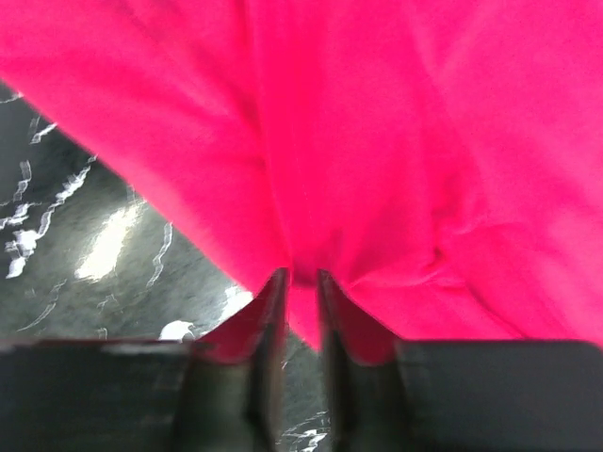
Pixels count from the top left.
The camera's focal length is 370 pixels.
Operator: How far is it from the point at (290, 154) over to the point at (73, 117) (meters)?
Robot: 0.092 meters
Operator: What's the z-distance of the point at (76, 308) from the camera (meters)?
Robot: 0.190 meters
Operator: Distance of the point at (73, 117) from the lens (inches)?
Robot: 6.0 inches
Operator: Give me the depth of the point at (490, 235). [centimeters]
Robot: 17.5 centimeters
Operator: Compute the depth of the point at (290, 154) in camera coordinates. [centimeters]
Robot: 16.0 centimeters
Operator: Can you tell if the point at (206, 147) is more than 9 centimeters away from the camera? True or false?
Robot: true
